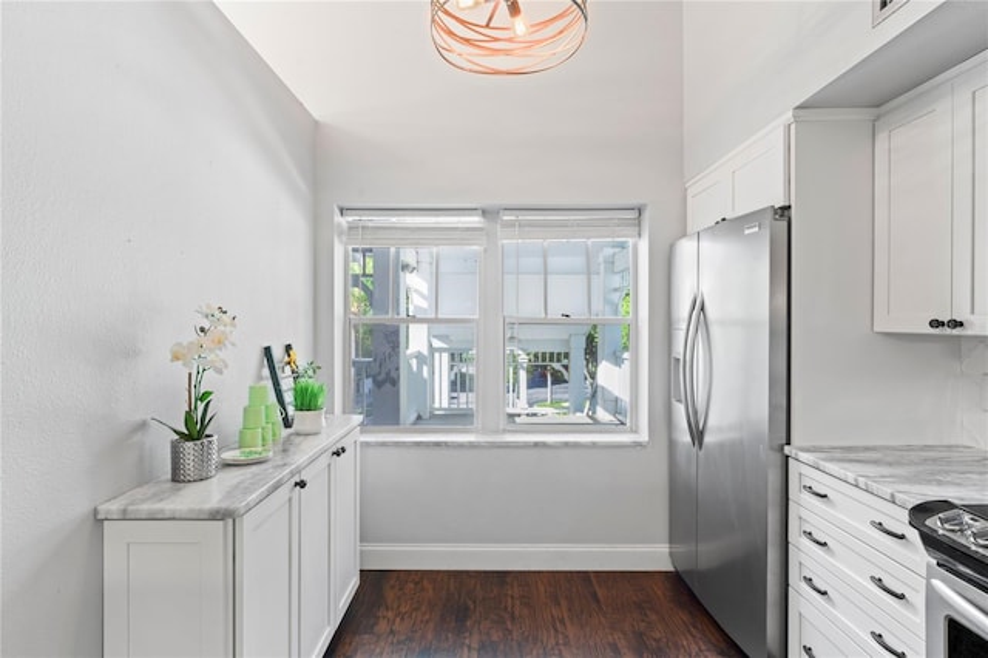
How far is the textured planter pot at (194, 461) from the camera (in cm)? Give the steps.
Edge pixels: (194, 440), (194, 482)
True size: about 12.7 cm
Size in the image = 482 - 440 = 42 px
Focal length: about 530 px
Depth = focal length * true size / size in the image = 530 * 12.7 / 42 = 160.3 cm
